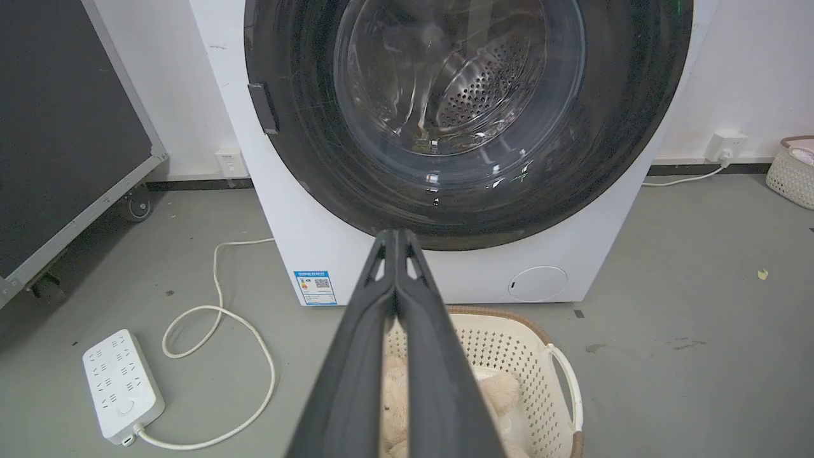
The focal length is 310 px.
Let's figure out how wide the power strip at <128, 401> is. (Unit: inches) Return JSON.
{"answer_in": 4.3}
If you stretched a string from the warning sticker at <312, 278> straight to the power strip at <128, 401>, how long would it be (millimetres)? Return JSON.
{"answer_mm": 390}
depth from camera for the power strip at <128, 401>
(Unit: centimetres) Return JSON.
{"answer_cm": 53.9}
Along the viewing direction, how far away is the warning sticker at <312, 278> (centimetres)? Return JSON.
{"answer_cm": 62.0}
